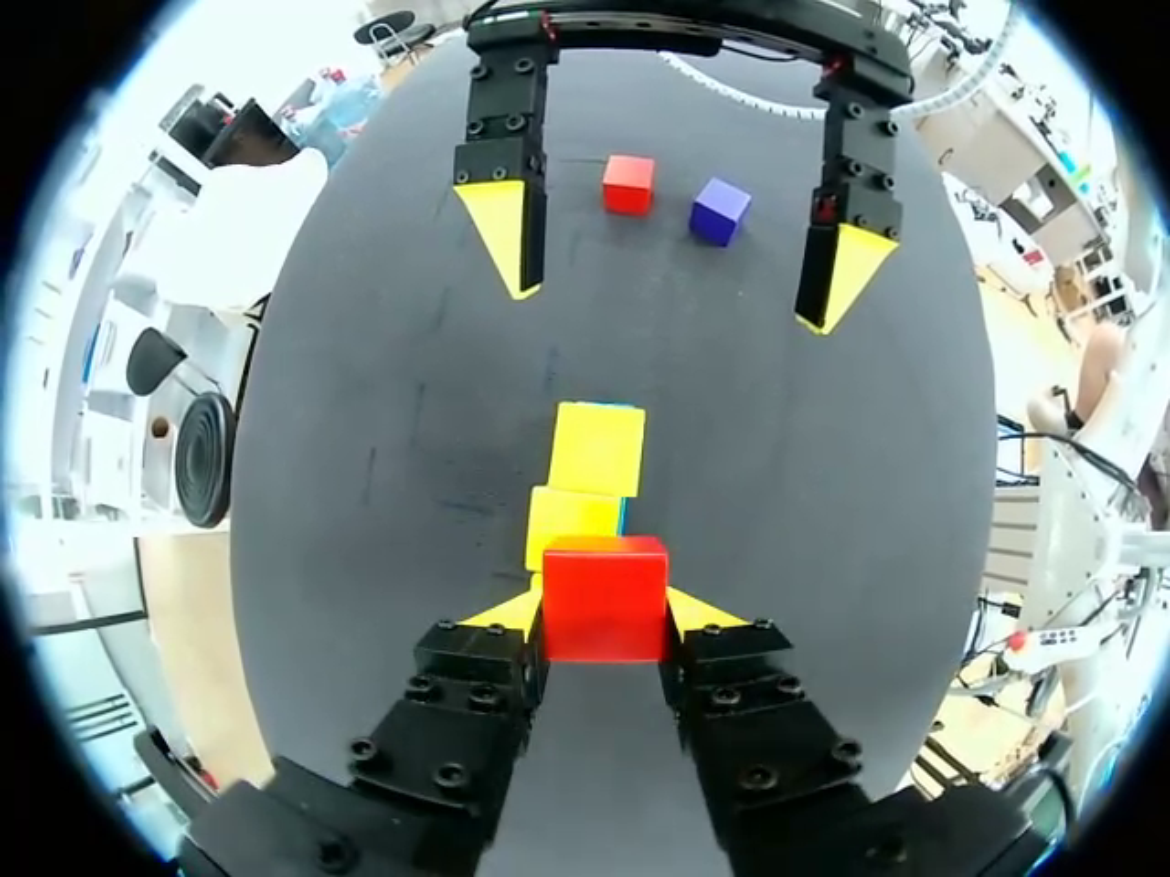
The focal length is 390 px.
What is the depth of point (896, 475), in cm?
21.0
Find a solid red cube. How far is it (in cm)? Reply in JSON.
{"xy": [604, 580], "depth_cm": 9.4}
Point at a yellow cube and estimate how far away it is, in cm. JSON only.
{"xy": [595, 437], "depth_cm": 13.5}
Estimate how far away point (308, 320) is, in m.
0.242
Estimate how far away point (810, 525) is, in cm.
21.1
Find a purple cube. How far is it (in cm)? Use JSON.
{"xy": [721, 205], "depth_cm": 20.1}
